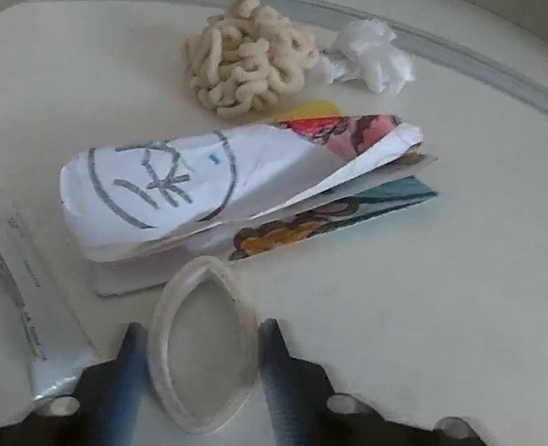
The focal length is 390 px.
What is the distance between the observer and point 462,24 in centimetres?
29.9

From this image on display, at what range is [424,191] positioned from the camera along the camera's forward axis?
0.16 meters

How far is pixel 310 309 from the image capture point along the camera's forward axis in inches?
5.24

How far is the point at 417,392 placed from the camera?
0.12 metres

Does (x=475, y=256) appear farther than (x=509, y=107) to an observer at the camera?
No

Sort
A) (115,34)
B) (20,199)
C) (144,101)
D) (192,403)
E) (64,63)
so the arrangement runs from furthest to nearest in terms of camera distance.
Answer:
(115,34) > (64,63) > (144,101) > (20,199) > (192,403)

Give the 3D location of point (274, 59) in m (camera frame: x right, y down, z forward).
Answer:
(0.003, -0.076, 0.168)

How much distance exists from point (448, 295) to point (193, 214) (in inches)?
4.09

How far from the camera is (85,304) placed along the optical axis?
125 millimetres

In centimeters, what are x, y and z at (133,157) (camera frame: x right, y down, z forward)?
(-4.7, -2.3, 12.1)

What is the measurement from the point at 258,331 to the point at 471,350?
3.31 inches

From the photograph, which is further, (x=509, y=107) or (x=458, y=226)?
(x=509, y=107)

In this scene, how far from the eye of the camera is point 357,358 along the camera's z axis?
124 millimetres

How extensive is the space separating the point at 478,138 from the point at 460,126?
0.01 m

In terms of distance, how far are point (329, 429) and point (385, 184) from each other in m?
0.11

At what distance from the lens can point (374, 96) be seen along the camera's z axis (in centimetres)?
20.8

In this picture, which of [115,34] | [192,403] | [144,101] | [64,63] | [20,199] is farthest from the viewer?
[115,34]

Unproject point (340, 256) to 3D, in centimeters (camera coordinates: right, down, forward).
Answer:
(2.6, 1.3, 14.6)

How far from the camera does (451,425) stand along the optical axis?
0.07m

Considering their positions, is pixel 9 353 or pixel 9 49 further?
pixel 9 49

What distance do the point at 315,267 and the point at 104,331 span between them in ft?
0.27

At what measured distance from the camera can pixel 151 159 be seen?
0.406 feet

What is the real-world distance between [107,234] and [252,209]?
5.2 centimetres
